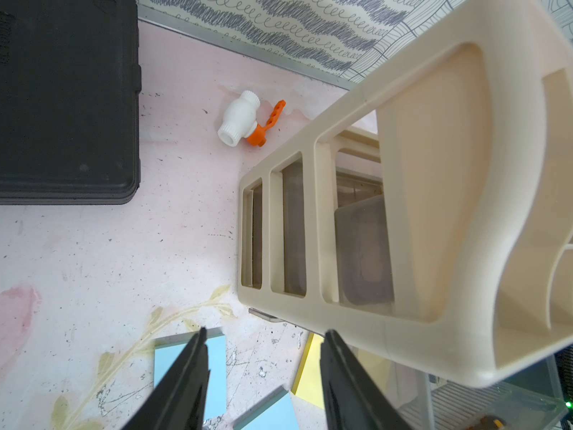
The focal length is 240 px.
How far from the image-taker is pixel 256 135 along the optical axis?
0.341 m

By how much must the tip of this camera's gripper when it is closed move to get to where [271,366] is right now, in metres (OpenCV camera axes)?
(-0.013, 0.137, 0.224)

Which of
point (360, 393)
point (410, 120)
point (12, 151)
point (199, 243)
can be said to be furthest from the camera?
point (199, 243)

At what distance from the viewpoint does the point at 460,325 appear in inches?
4.10

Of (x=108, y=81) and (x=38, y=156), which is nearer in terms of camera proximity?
(x=38, y=156)

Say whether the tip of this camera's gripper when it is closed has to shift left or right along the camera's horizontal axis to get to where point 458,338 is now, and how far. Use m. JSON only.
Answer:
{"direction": "right", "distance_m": 0.077}

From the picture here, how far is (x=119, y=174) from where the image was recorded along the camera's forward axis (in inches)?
7.98

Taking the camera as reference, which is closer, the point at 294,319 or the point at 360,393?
the point at 360,393

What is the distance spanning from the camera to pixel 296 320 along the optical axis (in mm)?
191

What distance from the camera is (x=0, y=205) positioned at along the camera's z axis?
198 millimetres

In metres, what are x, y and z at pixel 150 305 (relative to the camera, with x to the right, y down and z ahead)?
(-0.150, 0.093, 0.254)

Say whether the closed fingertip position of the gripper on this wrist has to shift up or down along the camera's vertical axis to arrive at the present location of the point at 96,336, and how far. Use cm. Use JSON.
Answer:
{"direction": "down", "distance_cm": 6.4}

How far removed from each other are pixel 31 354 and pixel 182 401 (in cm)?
25.0

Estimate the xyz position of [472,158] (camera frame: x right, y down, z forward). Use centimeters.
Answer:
(7.8, -2.2, 10.9)

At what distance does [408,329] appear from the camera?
0.120 meters

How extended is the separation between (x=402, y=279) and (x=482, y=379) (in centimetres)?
4.4

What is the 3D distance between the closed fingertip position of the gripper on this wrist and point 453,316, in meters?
0.078

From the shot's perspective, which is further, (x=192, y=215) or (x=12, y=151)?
(x=192, y=215)

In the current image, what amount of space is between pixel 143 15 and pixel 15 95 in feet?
0.723

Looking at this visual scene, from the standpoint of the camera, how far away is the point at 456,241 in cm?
11.3

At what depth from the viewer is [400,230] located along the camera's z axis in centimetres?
13.5

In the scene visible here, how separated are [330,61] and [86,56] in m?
0.409

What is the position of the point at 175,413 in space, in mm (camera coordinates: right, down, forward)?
(-28, 47, 60)

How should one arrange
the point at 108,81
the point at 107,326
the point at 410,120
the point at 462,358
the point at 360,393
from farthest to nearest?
the point at 107,326
the point at 108,81
the point at 410,120
the point at 462,358
the point at 360,393

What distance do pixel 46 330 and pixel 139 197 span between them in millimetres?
142

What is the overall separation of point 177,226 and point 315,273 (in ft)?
0.617

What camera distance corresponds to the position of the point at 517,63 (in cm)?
9.8
